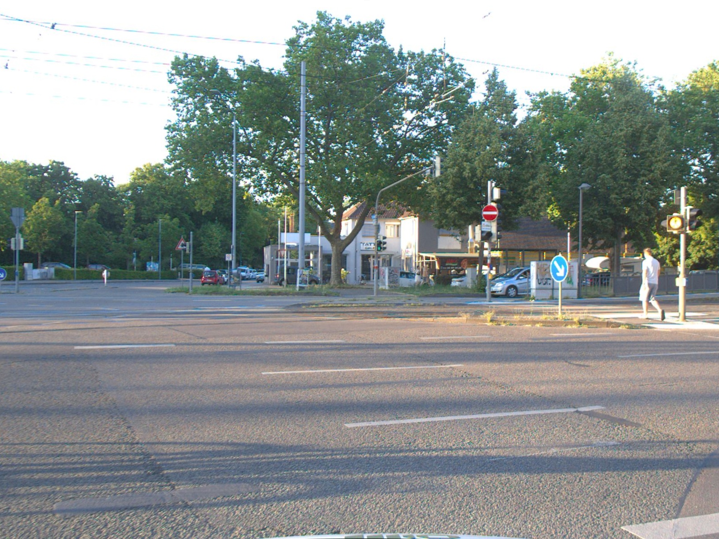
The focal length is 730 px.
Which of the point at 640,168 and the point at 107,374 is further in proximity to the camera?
the point at 640,168

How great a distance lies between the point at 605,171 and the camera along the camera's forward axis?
1743 inches

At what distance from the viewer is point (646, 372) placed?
898 centimetres

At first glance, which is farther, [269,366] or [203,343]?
[203,343]

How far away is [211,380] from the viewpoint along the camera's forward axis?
25.7 ft

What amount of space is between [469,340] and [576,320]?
4.89 meters

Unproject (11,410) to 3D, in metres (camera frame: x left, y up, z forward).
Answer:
(3.01, -1.16, 6.29)

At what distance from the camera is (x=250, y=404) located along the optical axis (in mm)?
6677

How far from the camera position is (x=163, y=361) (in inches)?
358

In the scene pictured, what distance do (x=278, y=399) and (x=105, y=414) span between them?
1.64m

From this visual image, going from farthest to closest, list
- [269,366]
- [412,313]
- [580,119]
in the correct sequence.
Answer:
[580,119] → [412,313] → [269,366]

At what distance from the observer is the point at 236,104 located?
142ft

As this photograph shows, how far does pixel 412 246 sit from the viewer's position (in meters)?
72.1

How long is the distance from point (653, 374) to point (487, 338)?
360 cm

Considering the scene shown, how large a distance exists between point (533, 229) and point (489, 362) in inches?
2544

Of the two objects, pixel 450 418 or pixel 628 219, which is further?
pixel 628 219

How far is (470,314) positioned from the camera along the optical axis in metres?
16.7

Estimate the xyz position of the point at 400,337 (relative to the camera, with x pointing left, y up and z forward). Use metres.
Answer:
(-0.69, -1.10, 12.23)

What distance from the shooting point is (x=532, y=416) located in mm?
6429

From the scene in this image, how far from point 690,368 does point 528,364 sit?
2.00 meters

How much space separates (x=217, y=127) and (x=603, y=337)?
3444 cm

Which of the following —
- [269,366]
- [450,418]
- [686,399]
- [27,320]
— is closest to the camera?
[450,418]

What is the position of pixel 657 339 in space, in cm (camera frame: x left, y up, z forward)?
(-511, -114, 1242)
